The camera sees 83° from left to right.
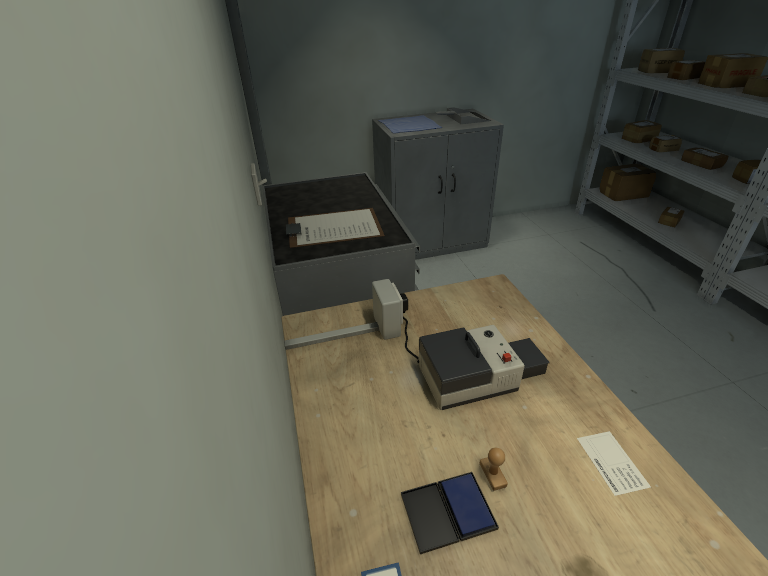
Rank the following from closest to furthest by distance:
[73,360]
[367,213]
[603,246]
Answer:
[73,360], [367,213], [603,246]

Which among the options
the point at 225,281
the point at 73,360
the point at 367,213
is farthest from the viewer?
the point at 367,213

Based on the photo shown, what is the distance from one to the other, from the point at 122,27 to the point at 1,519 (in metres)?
0.200

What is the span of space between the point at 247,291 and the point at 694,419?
2.233m

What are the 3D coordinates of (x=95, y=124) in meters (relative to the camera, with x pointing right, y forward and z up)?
(-0.092, 0.139, 0.052)

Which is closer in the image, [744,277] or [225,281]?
[225,281]

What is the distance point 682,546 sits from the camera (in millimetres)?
731

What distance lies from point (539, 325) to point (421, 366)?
0.375 m

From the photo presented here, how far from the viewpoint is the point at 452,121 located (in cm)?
283.9

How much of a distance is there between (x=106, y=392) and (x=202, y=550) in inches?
3.58

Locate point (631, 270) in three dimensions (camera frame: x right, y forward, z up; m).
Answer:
(1.693, 2.963, 0.120)

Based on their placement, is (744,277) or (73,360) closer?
(73,360)

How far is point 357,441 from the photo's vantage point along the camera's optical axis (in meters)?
0.916

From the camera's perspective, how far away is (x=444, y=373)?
0.937m

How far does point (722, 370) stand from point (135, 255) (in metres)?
2.771

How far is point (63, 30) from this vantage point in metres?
0.127

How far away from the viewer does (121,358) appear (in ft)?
0.411

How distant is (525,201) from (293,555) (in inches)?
142.31

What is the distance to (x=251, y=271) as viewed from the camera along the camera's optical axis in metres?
0.600

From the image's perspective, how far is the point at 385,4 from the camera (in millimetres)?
2598

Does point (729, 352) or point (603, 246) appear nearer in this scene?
point (729, 352)

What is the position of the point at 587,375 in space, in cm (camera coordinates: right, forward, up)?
(49.2, 104.7, -21.1)

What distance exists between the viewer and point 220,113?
22.71 inches
